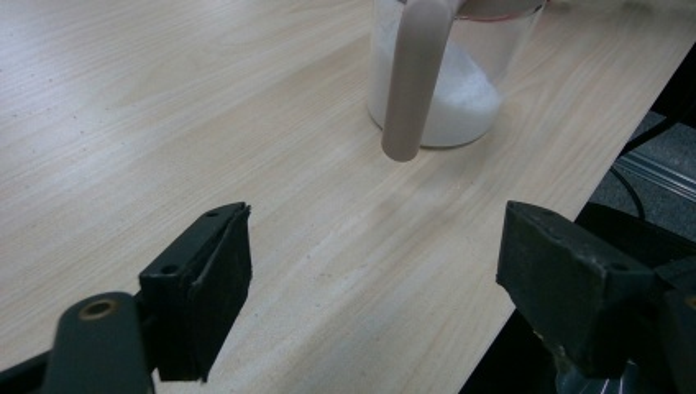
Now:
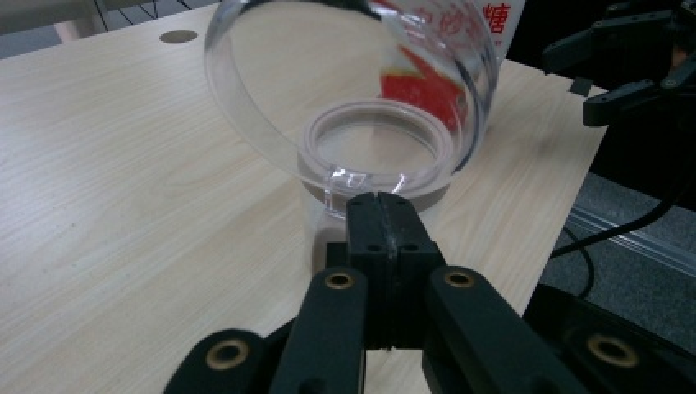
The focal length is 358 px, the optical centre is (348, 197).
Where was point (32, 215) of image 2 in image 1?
[91, 64]
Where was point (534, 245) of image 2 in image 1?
[620, 114]
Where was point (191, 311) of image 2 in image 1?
[250, 147]
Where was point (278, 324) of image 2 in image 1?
[339, 163]
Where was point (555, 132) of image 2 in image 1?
[649, 13]
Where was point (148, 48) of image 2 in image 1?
out of view
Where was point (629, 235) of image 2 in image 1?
[692, 184]
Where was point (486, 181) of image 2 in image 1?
[565, 55]
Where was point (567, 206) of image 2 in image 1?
[661, 81]
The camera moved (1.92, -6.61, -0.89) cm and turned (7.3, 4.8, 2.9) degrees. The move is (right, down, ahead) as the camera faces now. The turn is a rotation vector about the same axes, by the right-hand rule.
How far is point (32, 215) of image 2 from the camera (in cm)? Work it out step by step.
Same point in image 1: (91, 64)
Lens distortion: small
With the camera's turn undone = (91, 64) rotated by (-7.3, -4.8, -2.9) degrees = (48, 121)
Parallax in y = 121 − 215 = -94 px
Pixels from centre = 121 − 197 = -76 px
Depth = (focal length × move down − pixels from centre × move ahead) ÷ parallax = (358 × (-6.61) − (-76) × (-0.89)) ÷ (-94) = (-2366.38 − 67.64) ÷ (-94) = -2434.02 ÷ (-94) = 25.9 cm
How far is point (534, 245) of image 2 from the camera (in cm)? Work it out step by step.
Same point in image 1: (620, 114)
Lens distortion: small
With the camera's turn undone = (620, 114) rotated by (-7.3, -4.8, -2.9) degrees = (567, 152)
Parallax in y = 152 − 245 = -93 px
Pixels from centre = 152 − 197 = -45 px
Depth = (focal length × move down − pixels from centre × move ahead) ÷ parallax = (358 × (-6.61) − (-45) × (-0.89)) ÷ (-93) = (-2366.38 − 40.05) ÷ (-93) = -2406.43 ÷ (-93) = 25.9 cm
